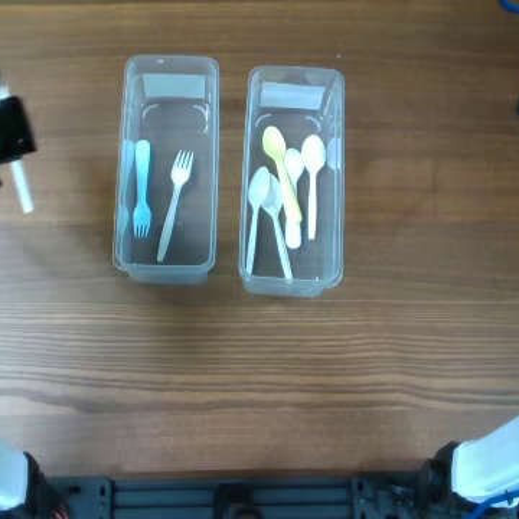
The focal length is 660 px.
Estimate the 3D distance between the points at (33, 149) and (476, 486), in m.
0.585
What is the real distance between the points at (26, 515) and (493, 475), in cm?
45.9
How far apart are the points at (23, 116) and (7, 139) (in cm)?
3.2
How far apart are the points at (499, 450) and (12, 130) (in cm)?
60.0
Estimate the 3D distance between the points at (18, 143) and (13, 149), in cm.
0.8
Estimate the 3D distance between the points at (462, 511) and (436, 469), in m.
0.049
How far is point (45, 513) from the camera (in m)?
0.712
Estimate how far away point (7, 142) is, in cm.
74.4
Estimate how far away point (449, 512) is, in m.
0.738
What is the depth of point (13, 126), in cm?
74.3
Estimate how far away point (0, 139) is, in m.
0.719
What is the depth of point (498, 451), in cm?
60.2
